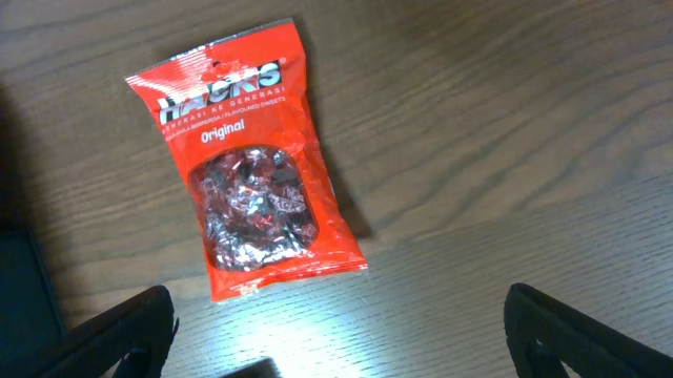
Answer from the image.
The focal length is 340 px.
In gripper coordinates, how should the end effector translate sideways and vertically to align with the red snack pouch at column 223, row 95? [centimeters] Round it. To center the red snack pouch at column 223, row 95 on the tool axis, the gripper moves 7 cm left and 3 cm up.
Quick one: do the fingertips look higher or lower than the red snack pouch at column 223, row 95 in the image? The fingertips are lower in the image.
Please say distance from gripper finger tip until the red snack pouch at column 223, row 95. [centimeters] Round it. The red snack pouch at column 223, row 95 is located 17 cm from the end effector's fingertips.
